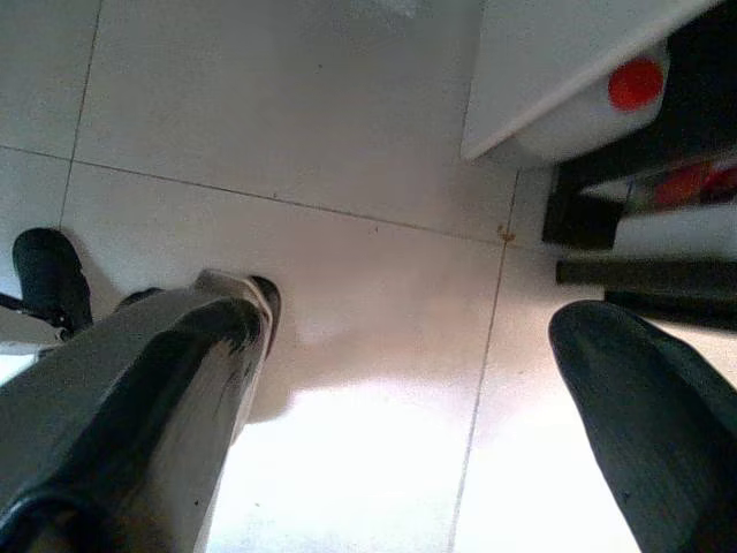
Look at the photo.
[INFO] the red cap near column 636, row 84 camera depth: 39.7 centimeters
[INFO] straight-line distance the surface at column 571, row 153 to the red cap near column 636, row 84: 13.9 centimeters
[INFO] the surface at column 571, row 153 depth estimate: 53.3 centimeters
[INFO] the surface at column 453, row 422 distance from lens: 68.1 centimeters
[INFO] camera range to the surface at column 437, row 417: 67.7 centimeters
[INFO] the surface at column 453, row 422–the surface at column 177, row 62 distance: 61.9 centimeters
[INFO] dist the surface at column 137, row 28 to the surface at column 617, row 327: 68.7 centimeters
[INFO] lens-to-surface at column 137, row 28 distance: 58.8 centimeters
